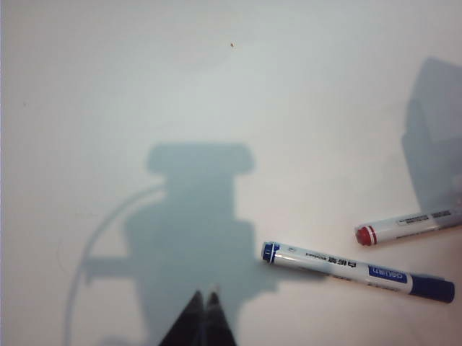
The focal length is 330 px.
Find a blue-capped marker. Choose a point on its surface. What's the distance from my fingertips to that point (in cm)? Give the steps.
Where the fingertips would meet: pixel (205, 305), depth: about 9.5 cm
Blue-capped marker: pixel (437, 288), depth: about 24.5 cm
Forward = object depth - fingertip depth = 24.5 - 9.5 = 15.0 cm
Right of the fingertips: about 15.8 cm
Down from the fingertips: about 4.8 cm
Total distance = sqrt(forward^2 + right^2 + down^2) = sqrt(15.0^2 + 15.8^2 + 4.8^2) = 22.3 cm
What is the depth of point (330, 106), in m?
0.28
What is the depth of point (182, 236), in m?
0.28
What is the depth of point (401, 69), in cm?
28.1
